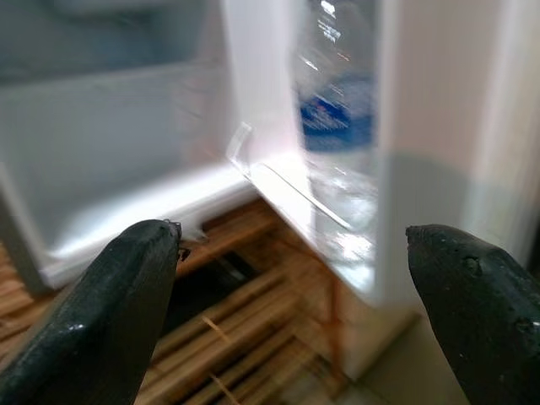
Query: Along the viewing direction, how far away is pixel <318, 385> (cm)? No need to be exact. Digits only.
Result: 87
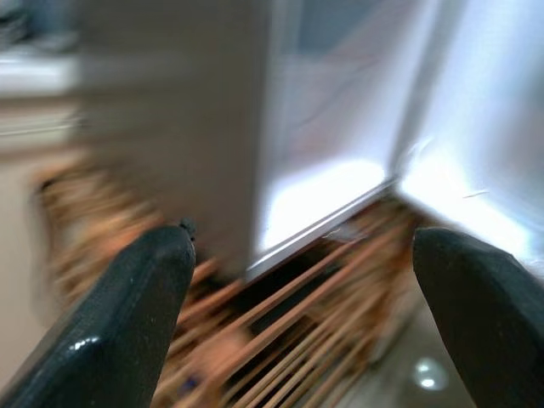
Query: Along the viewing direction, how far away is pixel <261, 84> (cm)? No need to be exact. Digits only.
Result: 30
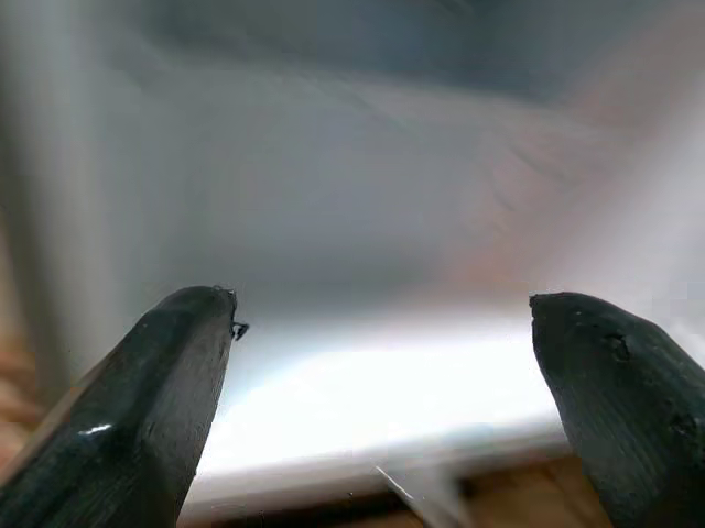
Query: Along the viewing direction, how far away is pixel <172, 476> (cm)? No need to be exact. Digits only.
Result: 7
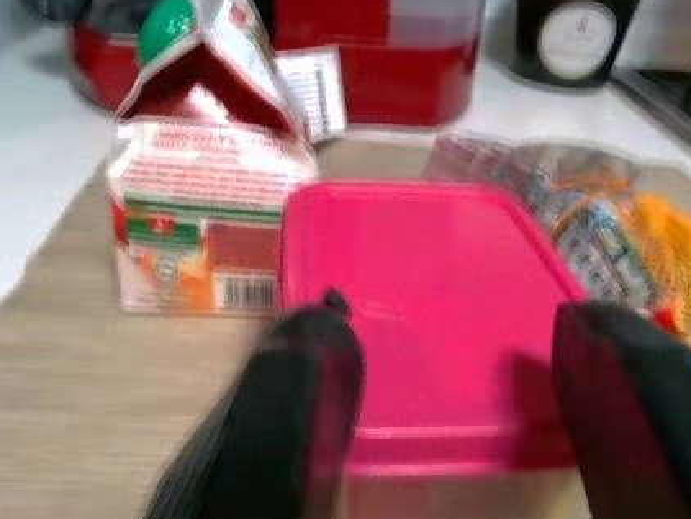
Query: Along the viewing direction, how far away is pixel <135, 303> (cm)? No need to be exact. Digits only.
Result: 23
